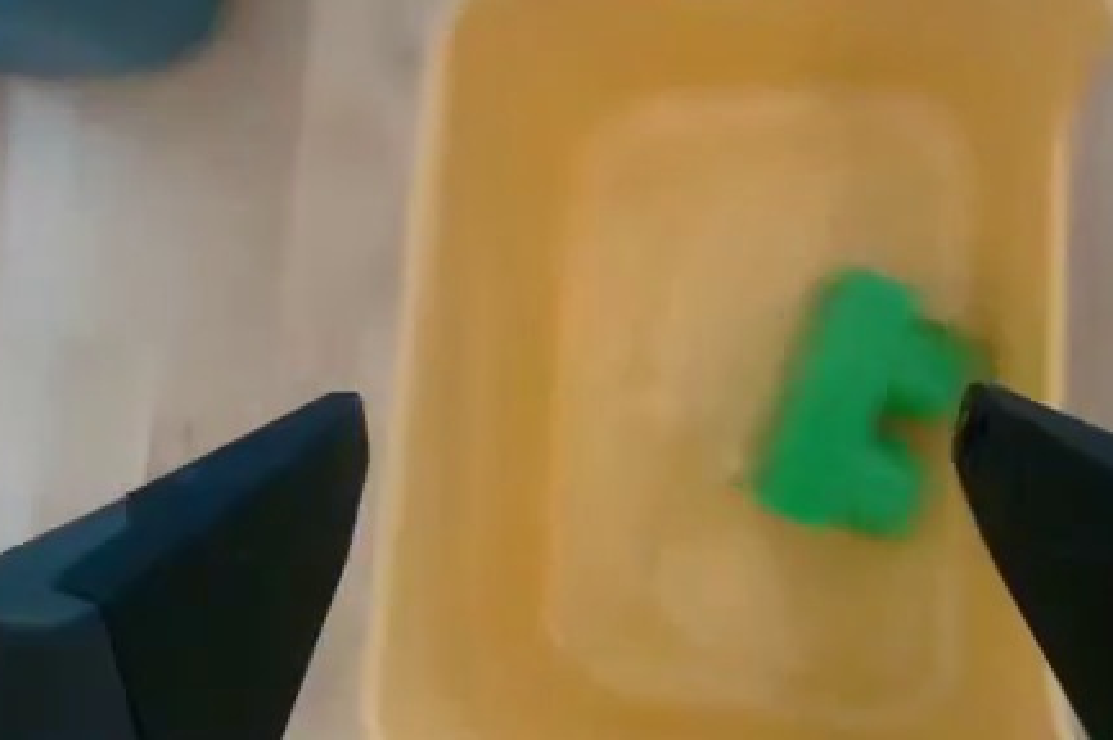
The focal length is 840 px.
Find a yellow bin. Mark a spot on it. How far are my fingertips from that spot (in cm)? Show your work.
Where the fingertips would meet: at (662, 441), depth ~ 11.0 cm
Yellow bin: at (502, 340), depth ~ 21.7 cm
Ahead = object depth - fingertip depth = 21.7 - 11.0 = 10.7 cm
Right of the fingertips ~ -3.2 cm
Down from the fingertips ~ -0.8 cm
Straight-line distance = sqrt(ahead**2 + right**2 + down**2) = sqrt(10.7**2 + (-3.2)**2 + (-0.8)**2) = 11.2 cm
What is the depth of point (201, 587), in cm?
7.1
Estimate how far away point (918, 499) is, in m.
0.220
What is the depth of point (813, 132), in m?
0.248
